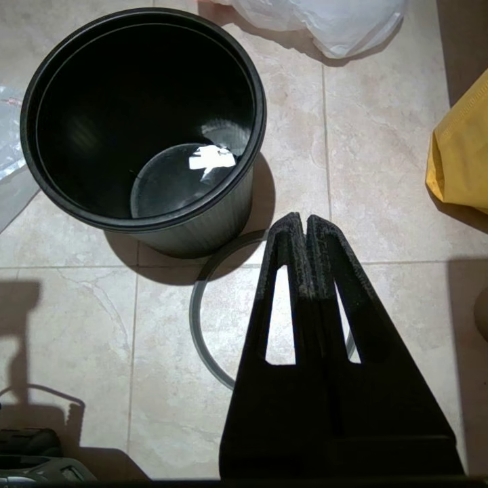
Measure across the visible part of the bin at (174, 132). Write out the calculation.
Real span ≈ 26.1 cm
Opposite edges: (32, 77), (254, 163)
Span in the image = √((254 − 32)² + (163 − 77)²) = 238 px
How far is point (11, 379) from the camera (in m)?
0.640
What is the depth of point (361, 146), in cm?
71.7
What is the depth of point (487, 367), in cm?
63.4
